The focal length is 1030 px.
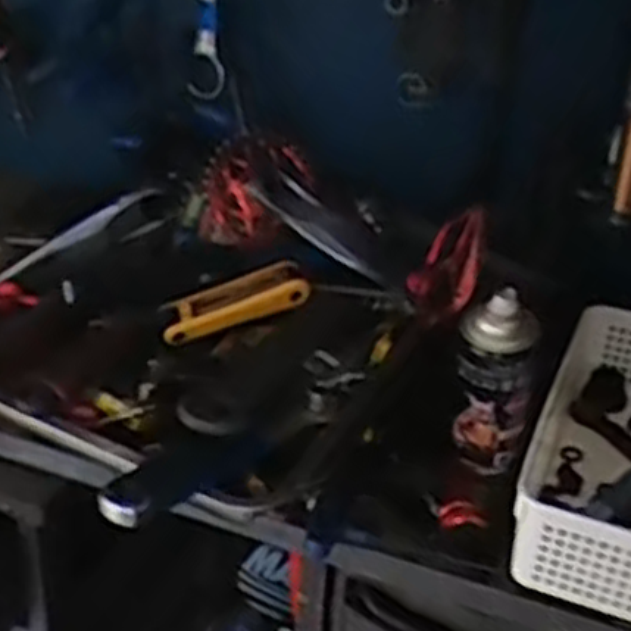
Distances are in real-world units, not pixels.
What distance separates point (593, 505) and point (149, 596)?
0.836 metres

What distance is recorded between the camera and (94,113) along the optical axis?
117.7 centimetres

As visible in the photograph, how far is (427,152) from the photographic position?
103.8cm

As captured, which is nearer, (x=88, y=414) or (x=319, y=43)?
(x=88, y=414)

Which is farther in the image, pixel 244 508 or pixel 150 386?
pixel 150 386

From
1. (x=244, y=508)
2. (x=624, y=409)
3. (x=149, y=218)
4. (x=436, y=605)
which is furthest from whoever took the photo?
(x=149, y=218)

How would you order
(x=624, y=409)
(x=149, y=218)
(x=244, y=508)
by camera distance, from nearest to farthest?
(x=244, y=508), (x=624, y=409), (x=149, y=218)

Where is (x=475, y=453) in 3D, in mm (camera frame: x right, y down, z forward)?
(137, 118, 876)

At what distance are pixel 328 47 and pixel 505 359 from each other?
1.377 ft

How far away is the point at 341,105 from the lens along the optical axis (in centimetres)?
109.2

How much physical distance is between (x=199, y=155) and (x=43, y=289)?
0.769 ft

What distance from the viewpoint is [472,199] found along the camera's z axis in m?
1.027

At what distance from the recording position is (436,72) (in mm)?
1003

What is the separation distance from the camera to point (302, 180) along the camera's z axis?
1007 millimetres

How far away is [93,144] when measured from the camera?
1.205 metres

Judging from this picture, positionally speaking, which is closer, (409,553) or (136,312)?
(409,553)

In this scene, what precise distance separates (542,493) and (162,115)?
573 mm

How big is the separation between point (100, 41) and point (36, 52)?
147 mm

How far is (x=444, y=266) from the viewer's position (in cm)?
95.1

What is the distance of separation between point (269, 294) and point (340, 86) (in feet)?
0.943

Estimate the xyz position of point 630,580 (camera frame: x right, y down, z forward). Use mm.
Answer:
(219, 184, 704)

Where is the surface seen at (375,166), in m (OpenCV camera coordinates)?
(0.065, -0.160, 1.114)

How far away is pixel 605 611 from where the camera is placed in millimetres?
730
